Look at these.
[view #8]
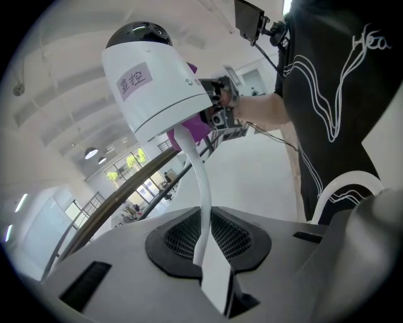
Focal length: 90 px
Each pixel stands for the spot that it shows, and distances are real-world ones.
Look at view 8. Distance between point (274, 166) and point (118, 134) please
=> Roughly 6.954 metres.
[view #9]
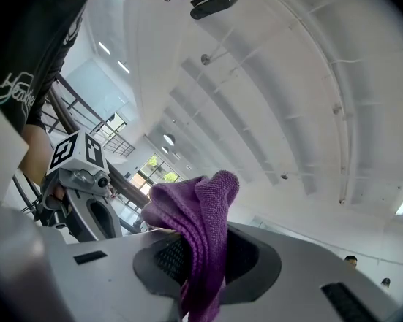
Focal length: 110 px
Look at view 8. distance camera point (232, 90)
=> Roughly 0.165 metres.
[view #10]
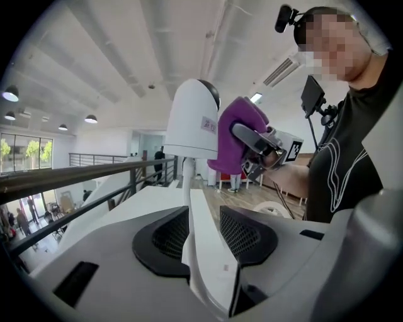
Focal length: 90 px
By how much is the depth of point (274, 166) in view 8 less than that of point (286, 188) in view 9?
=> 3.340 metres.
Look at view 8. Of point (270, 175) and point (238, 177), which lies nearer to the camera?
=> Point (270, 175).
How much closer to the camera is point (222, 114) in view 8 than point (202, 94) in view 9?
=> 3.208 metres.
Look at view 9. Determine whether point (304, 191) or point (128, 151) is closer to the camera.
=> Point (304, 191).
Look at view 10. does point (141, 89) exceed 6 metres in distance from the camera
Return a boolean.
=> False
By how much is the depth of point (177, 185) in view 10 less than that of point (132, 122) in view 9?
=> 1.250 metres.
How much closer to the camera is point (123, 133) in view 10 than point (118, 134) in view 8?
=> 0.668 metres.
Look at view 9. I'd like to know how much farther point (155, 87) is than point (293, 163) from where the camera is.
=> Roughly 0.640 metres.
